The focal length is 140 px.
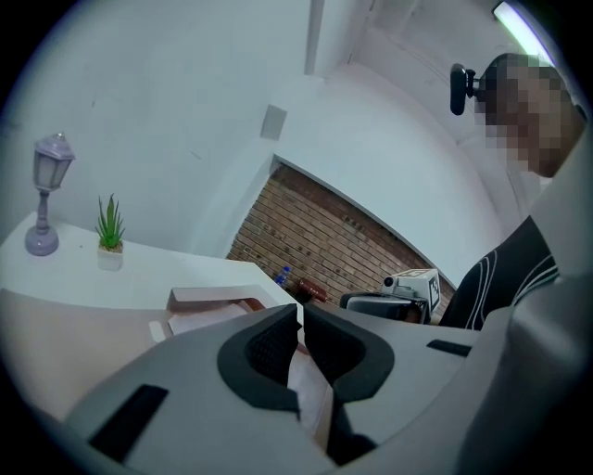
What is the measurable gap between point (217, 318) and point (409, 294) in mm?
361

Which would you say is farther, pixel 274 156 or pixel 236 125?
pixel 274 156

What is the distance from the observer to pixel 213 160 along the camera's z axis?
2.032 feet

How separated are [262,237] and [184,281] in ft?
2.59

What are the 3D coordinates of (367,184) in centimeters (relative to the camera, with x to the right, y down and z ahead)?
(52.4, -39.9, 95.1)

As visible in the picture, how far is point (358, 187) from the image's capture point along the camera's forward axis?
0.95 metres

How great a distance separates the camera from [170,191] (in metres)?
0.47

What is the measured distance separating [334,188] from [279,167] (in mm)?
470

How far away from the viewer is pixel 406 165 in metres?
0.95

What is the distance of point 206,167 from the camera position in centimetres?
59.8

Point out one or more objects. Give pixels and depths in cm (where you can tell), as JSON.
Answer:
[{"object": "sheet", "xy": [202, 321], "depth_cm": 21.5}, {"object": "envelope", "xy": [66, 343]}]

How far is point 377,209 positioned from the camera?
96.6 cm

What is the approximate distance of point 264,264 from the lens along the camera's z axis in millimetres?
1074

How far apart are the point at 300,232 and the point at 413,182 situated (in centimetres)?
108.2

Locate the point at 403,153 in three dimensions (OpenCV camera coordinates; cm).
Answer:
(92.9, -73.5, 94.5)

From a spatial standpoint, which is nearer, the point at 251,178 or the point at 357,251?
the point at 251,178

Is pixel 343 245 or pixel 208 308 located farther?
pixel 343 245

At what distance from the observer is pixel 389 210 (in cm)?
96.9
